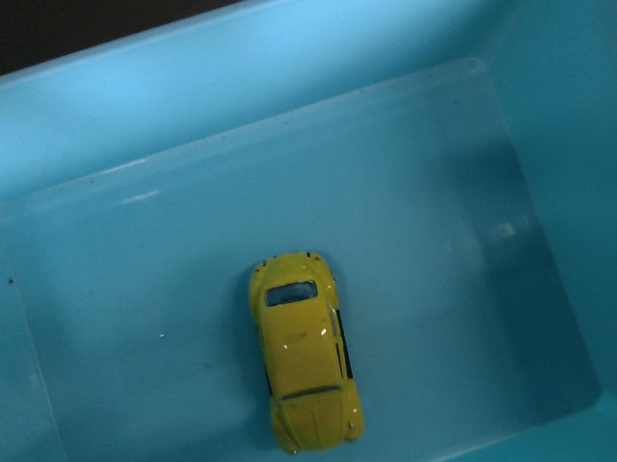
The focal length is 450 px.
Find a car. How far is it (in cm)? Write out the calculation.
Position in the image: (315, 409)
Edge pixels: (264, 359), (345, 342)
Apparent size = sqrt((345 - 264)^2 + (359 - 342)^2) = 83 px
True size: about 4.3 cm
Distance from the camera = focal length * true size / apparent size = 450 * 4.3 / 83 = 23.3 cm
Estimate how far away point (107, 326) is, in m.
0.254
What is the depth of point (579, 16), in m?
0.190
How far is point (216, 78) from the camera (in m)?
0.203
